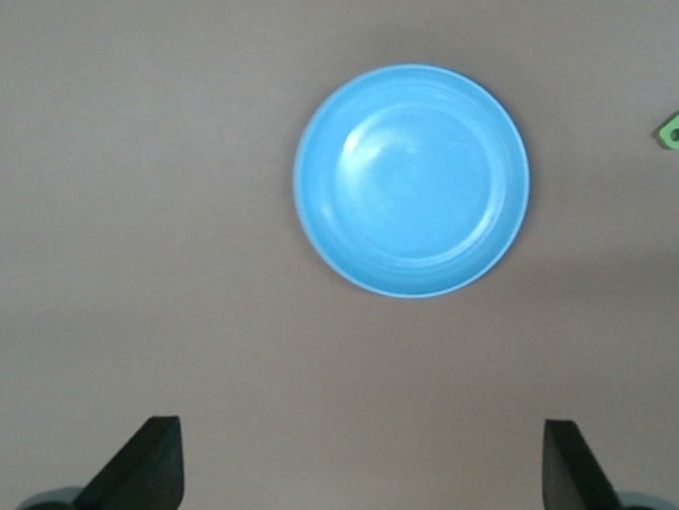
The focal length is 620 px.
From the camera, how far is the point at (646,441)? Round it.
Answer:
Approx. 0.55 metres.
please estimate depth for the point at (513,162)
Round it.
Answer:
Approx. 0.51 metres.
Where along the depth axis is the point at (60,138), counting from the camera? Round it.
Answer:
Approx. 0.58 metres.
